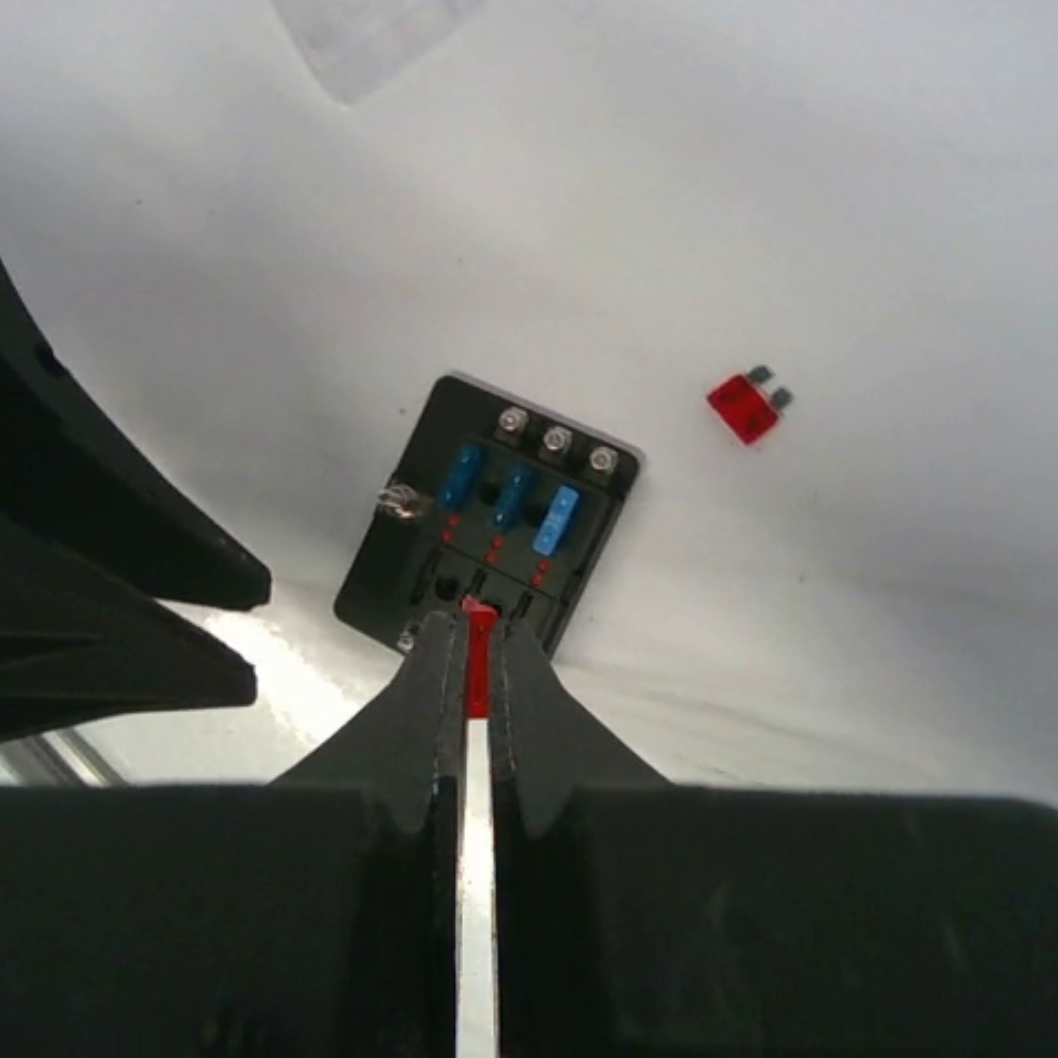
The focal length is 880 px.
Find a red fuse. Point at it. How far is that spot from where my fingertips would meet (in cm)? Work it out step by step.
Where the fingertips would meet: pixel (461, 636), depth ~ 14.9 cm
Red fuse: pixel (743, 401), depth ~ 25.0 cm
Ahead = object depth - fingertip depth = 25.0 - 14.9 = 10.1 cm
Right of the fingertips ~ 7.7 cm
Down from the fingertips ~ -5.5 cm
Straight-line distance = sqrt(ahead**2 + right**2 + down**2) = sqrt(10.1**2 + 7.7**2 + (-5.5)**2) = 13.8 cm
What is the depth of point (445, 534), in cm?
26.4
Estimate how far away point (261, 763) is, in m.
0.287
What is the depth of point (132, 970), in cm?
2.9
